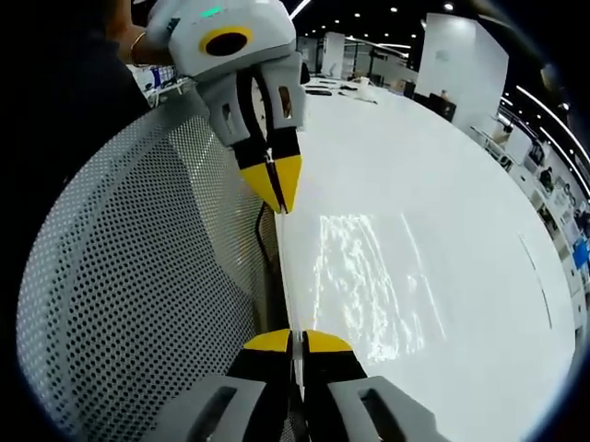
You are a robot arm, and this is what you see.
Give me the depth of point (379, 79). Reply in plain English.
Its depth is about 3701 millimetres.
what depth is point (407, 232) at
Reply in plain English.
Around 225 millimetres.
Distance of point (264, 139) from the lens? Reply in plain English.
135 millimetres from the camera.
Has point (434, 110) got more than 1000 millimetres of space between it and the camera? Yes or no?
Yes
